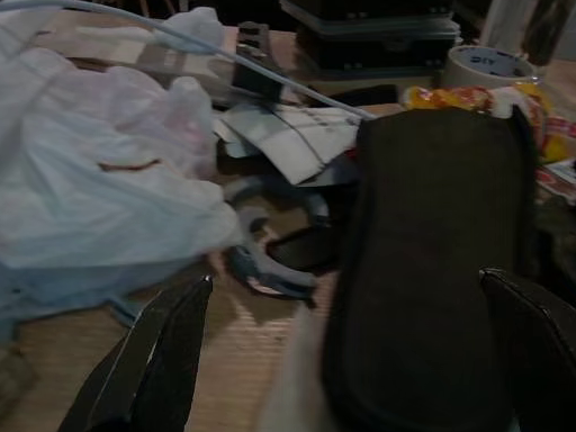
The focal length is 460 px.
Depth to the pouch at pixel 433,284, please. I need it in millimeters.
Close to 180 mm.

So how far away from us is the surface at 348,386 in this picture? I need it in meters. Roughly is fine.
Its depth is about 0.14 m.

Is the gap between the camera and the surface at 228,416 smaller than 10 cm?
No

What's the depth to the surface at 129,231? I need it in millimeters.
About 206 mm from the camera.

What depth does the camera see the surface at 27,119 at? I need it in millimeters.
Roughly 227 mm from the viewpoint.

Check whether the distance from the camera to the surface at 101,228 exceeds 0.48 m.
No

